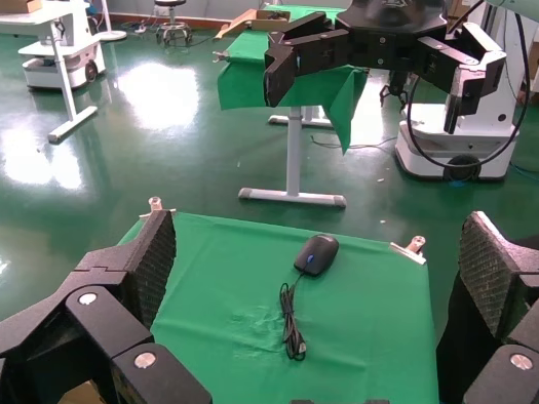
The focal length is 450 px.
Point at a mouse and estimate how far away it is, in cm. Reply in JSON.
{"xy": [317, 252], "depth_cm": 84.4}
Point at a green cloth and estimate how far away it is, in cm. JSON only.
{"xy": [363, 307], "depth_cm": 77.2}
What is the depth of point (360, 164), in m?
2.970
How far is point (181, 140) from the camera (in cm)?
324.5
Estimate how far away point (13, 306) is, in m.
1.877
